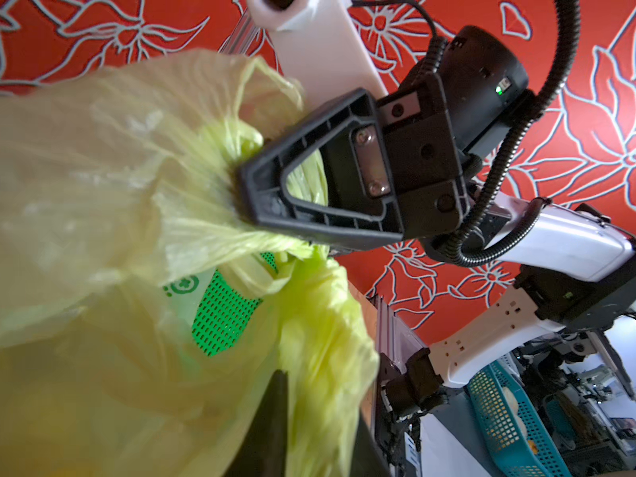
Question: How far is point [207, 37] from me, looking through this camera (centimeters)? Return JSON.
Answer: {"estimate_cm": 55.8}

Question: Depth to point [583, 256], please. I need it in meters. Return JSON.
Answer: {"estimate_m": 0.274}

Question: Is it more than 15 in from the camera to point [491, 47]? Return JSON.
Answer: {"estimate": false}

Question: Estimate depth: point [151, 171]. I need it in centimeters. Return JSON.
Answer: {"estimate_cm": 5.9}

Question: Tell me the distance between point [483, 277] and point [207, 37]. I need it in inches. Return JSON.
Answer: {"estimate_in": 34.1}

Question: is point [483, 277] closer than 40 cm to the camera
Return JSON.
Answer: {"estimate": false}

